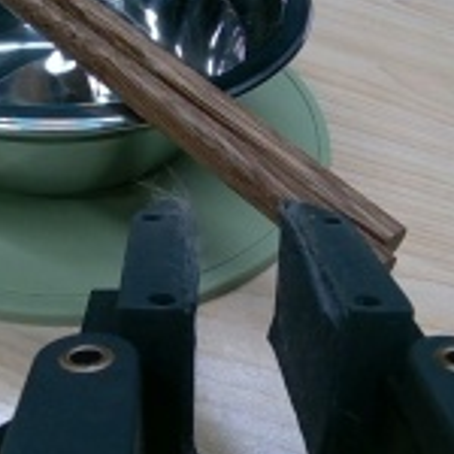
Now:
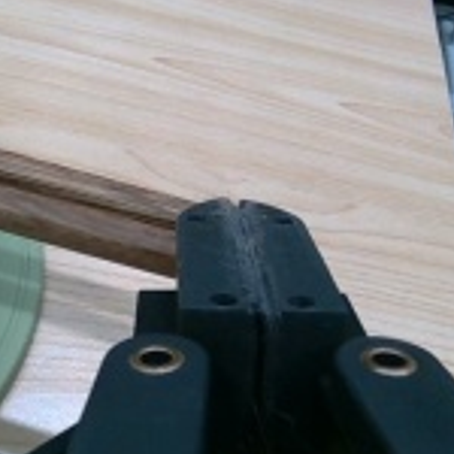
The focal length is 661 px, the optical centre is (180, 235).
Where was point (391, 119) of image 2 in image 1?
out of view
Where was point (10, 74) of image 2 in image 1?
hidden
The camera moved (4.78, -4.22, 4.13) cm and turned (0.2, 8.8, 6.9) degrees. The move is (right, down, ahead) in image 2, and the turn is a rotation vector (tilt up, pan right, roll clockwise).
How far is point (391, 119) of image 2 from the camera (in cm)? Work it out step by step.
Match in image 1: out of view, so can't triangulate
Depth ~ 26.0 cm
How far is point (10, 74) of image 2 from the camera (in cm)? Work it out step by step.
Match in image 1: hidden, so can't triangulate
Depth ~ 24.6 cm
